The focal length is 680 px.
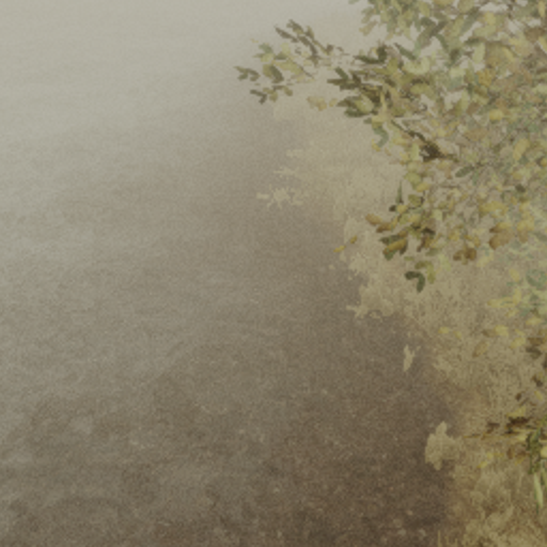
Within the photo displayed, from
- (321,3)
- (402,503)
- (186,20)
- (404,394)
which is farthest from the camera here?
(321,3)

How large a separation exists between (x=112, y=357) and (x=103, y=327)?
554 mm

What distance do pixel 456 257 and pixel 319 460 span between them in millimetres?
3194

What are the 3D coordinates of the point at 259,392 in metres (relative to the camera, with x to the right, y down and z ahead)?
(-0.11, 1.15, 7.01)

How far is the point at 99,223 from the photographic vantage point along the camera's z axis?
995 centimetres

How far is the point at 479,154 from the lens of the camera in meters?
3.66

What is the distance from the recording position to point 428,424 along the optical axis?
21.7 ft

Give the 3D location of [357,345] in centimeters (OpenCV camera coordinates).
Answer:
(96, 76, 762)

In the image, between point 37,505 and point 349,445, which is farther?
point 349,445

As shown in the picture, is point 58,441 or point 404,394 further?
point 404,394

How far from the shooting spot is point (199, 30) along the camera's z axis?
2050 cm

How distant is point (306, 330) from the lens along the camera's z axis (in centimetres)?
785

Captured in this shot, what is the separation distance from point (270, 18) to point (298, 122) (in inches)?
414

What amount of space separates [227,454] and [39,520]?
62.1 inches

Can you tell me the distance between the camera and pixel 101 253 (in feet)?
30.3

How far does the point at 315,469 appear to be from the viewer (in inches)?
243

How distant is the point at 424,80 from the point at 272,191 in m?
6.94

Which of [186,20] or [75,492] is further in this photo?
[186,20]

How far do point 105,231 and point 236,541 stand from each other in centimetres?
535

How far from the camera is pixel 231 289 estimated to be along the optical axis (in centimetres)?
853

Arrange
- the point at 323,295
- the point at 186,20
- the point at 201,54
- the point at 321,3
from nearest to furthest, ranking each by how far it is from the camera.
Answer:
the point at 323,295 < the point at 201,54 < the point at 186,20 < the point at 321,3

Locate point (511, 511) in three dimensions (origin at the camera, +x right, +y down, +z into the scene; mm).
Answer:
(1820, 1774, 5259)

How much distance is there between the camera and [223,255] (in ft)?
30.2
